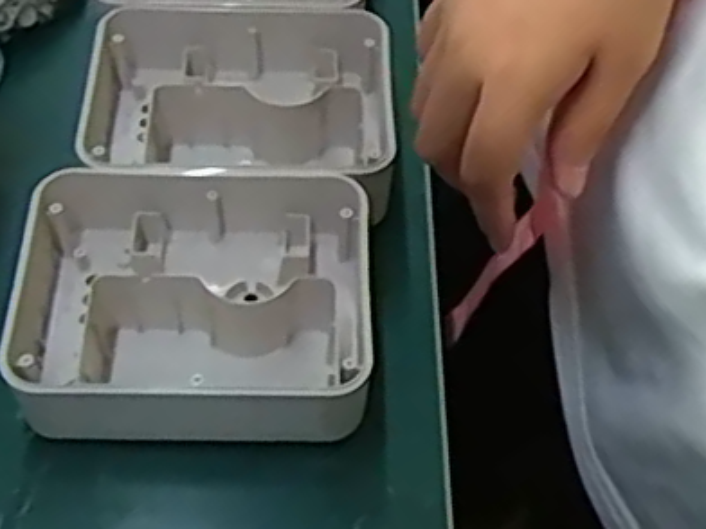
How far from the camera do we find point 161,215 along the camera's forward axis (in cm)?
40.3

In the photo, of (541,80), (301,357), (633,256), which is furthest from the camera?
(301,357)

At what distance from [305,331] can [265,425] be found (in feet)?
0.136

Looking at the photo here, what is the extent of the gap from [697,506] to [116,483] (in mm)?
201

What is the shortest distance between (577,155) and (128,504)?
0.196m

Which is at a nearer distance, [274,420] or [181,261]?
[274,420]

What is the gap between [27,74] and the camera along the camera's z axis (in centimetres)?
48.3

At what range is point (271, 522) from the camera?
354 mm

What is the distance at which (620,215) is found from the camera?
352 millimetres

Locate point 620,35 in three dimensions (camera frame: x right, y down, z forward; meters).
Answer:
(0.081, -0.070, 0.308)

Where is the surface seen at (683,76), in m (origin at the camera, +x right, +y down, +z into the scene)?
(0.102, -0.058, 0.313)

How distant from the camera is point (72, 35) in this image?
1.636ft

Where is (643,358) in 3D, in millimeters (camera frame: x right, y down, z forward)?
(103, 34, 360)

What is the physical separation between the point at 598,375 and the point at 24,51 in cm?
30.6

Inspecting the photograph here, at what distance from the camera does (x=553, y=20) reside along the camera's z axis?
0.303 m

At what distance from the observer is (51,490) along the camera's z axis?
0.352 m

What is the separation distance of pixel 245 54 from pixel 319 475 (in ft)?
0.675

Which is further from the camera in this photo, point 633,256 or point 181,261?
point 181,261

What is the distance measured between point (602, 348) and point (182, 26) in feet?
0.751

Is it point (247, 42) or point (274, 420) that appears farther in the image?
point (247, 42)

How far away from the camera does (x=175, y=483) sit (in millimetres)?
359

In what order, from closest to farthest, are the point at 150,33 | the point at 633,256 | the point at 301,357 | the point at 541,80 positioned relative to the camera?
the point at 541,80, the point at 633,256, the point at 301,357, the point at 150,33

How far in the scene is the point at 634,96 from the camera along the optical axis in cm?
32.6
